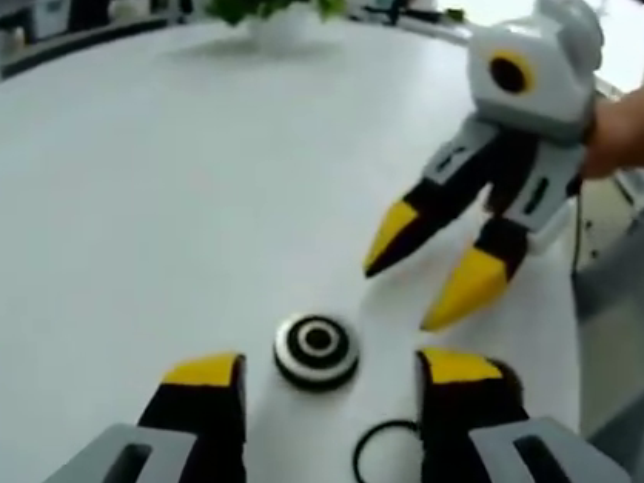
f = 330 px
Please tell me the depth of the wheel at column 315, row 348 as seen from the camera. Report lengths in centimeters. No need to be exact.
roughly 15 centimetres
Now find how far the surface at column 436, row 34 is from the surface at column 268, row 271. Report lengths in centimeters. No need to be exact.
roughly 336 centimetres
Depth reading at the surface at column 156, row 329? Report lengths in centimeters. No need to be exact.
roughly 17 centimetres
